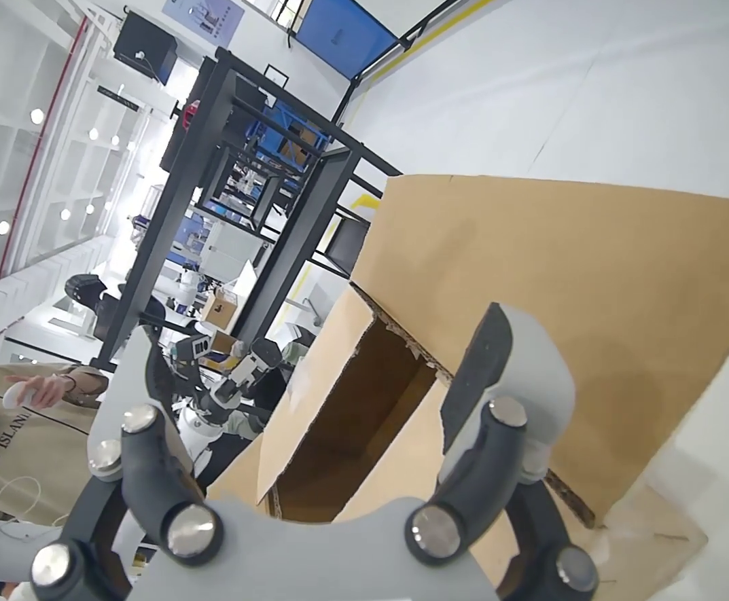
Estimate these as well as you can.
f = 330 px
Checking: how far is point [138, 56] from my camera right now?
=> 273.8 cm
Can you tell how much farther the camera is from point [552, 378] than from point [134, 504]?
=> 2.2 cm
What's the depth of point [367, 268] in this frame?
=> 35.5 cm
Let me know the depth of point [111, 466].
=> 6.8 cm
